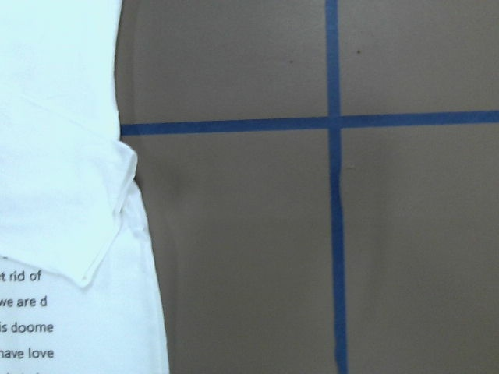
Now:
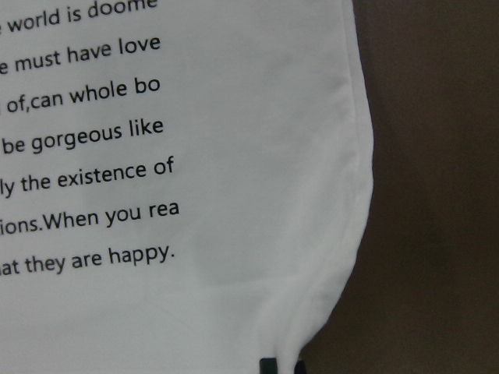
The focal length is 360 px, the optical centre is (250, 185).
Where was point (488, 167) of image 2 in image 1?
out of view
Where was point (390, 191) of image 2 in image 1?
out of view
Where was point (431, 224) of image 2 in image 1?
out of view
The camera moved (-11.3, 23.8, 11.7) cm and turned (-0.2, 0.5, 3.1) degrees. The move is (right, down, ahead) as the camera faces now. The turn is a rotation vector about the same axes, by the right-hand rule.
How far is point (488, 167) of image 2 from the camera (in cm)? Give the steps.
In image 1: out of view, so can't triangulate
Depth: about 17.9 cm
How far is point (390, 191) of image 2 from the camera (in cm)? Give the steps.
In image 1: out of view, so can't triangulate
Depth: about 18.3 cm
